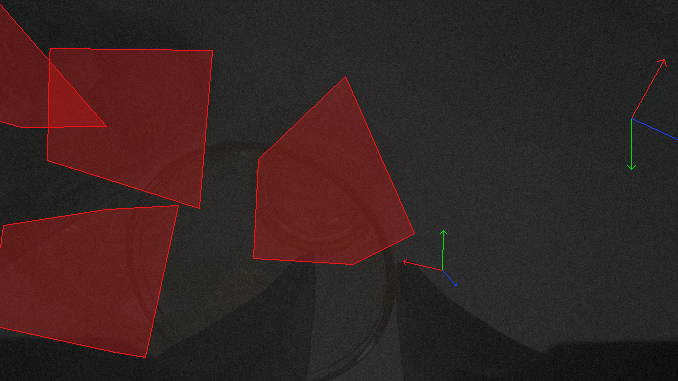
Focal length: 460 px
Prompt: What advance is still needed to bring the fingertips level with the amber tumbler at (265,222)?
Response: 5.5 cm

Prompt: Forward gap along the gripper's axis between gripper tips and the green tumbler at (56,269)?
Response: 5.4 cm

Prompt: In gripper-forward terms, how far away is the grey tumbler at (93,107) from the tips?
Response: 2.0 cm

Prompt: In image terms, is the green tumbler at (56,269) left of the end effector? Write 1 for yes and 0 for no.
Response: 1

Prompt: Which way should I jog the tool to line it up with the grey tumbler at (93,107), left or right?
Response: Left

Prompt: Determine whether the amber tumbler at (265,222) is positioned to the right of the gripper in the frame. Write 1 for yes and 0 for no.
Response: 0

